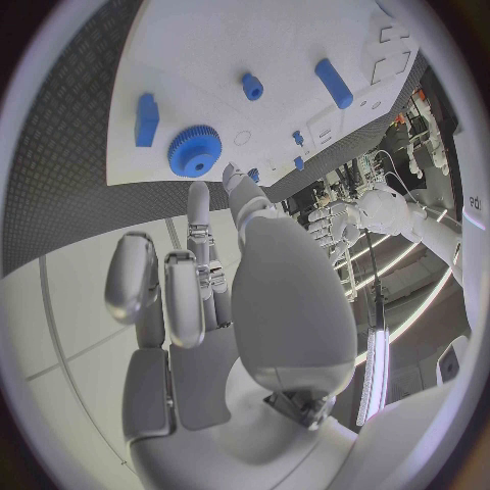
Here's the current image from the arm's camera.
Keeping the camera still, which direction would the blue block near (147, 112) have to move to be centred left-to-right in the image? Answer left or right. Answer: right
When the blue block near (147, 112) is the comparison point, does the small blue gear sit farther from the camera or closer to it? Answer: farther
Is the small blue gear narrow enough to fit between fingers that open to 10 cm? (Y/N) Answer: Y
